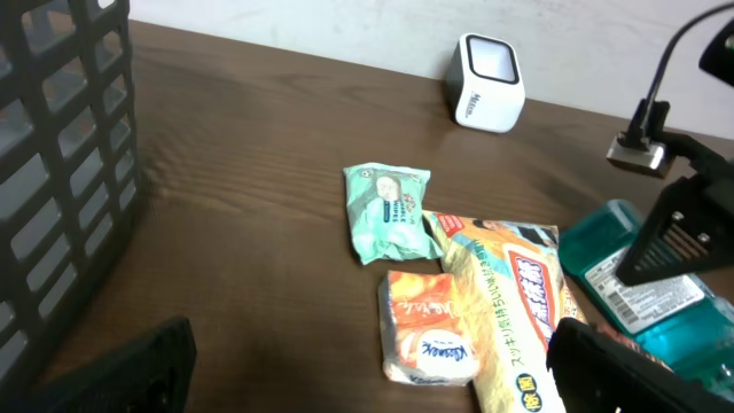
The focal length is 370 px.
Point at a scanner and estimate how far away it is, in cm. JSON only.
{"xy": [487, 79], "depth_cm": 46.2}
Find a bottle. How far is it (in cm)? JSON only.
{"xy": [642, 290], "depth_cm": 28.6}
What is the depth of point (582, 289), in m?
0.332
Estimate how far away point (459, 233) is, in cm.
29.1
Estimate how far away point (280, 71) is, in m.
0.485
